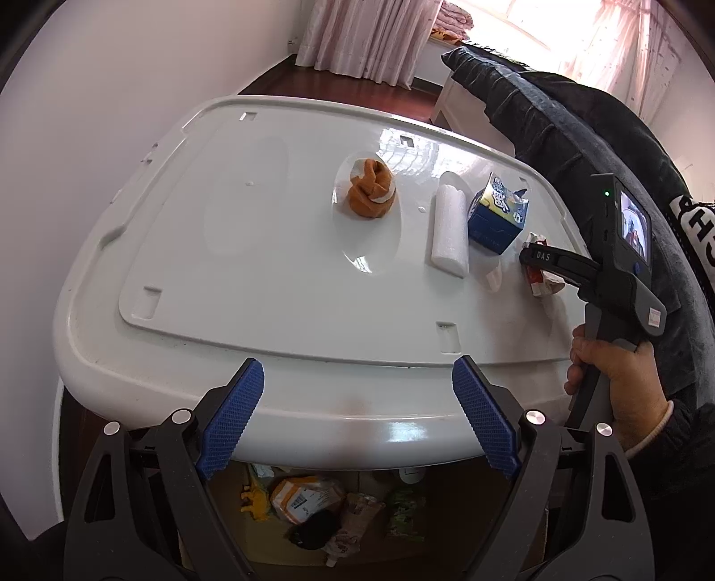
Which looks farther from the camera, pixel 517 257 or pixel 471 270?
pixel 517 257

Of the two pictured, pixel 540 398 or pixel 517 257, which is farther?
pixel 517 257

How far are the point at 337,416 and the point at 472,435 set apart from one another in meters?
0.10

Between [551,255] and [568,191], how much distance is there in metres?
0.38

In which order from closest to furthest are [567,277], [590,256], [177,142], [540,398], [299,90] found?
[567,277] < [540,398] < [177,142] < [590,256] < [299,90]

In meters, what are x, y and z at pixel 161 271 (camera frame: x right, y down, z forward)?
(-0.150, -0.015, 0.169)

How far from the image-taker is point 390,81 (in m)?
1.49

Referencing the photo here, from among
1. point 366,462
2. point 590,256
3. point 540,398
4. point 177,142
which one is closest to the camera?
point 366,462

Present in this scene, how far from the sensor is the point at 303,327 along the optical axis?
178 mm

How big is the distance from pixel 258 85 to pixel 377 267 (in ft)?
4.63

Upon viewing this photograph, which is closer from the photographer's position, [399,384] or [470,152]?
[399,384]

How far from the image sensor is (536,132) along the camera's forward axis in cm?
46.7

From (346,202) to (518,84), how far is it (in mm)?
765

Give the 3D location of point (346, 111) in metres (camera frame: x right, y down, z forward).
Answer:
(-0.020, -0.270, 0.351)

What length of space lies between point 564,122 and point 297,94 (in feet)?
4.21

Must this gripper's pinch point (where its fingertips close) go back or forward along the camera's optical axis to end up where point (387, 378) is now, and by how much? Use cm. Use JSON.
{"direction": "forward", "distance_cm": 4.4}

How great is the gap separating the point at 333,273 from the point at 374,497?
429 mm

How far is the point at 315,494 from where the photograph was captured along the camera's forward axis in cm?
36.0

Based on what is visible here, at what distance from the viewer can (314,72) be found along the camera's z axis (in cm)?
142.2

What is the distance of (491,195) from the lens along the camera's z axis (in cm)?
25.1

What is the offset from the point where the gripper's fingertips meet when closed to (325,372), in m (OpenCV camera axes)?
(-0.021, 0.017, 0.037)

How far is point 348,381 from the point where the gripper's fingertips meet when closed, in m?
0.04

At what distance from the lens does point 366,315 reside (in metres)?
0.20

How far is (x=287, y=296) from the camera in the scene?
18.7 cm

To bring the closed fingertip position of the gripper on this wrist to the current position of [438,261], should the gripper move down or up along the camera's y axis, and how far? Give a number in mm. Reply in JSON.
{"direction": "up", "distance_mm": 61}

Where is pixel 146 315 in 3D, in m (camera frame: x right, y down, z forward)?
(-0.149, 0.017, 0.149)

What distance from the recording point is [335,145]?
30.0 centimetres
